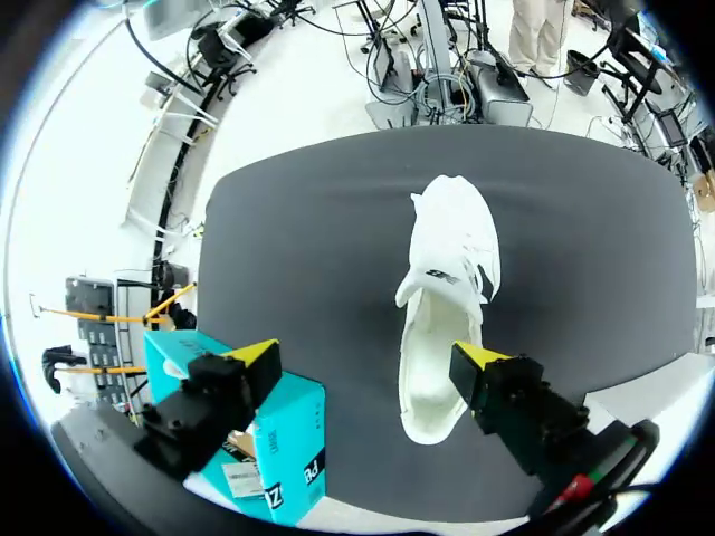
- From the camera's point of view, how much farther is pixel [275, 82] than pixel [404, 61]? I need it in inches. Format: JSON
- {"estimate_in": 33.3}
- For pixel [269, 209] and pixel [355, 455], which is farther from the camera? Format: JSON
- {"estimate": "pixel [269, 209]"}
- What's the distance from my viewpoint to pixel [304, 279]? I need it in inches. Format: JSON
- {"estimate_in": 14.2}
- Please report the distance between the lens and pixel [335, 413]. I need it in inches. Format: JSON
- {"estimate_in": 12.4}
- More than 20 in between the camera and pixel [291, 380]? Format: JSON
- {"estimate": false}
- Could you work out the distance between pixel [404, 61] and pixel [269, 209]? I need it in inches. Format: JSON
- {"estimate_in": 42.7}
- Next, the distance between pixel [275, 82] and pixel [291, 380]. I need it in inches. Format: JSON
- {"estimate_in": 98.9}
